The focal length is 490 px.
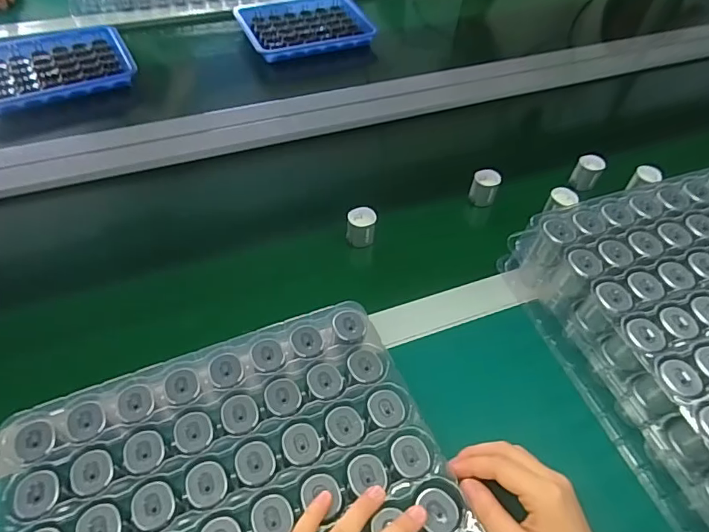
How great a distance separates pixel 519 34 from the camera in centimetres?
150.1

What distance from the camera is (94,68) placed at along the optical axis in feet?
2.46

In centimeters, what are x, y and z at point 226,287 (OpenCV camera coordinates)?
(-15.0, 2.5, 56.8)

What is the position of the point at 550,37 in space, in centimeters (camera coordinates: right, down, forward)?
(60.4, -70.3, 150.8)

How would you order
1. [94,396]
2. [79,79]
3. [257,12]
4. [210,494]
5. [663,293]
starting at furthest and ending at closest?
[257,12] → [79,79] → [663,293] → [94,396] → [210,494]

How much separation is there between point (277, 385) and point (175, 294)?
0.21m

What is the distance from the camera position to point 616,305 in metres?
0.42

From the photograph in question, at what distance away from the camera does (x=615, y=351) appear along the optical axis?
0.42 m

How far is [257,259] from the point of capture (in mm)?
590

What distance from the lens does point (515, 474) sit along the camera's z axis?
0.34m

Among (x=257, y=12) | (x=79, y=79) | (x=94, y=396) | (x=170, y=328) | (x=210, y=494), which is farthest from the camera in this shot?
(x=257, y=12)

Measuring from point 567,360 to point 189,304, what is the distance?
398mm

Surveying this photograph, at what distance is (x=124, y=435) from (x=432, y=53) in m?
1.11

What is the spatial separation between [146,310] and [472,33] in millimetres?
1388

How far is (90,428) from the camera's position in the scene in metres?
0.36

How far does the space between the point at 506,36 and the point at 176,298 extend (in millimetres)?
1396

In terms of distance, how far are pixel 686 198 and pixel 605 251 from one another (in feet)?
0.46

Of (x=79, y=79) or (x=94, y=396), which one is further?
(x=79, y=79)

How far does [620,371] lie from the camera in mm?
416

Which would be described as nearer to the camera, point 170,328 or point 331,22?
point 170,328

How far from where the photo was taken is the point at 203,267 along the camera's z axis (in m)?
0.56

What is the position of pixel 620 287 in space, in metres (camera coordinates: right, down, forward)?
(0.233, 0.019, 0.429)

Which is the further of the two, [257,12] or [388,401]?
[257,12]
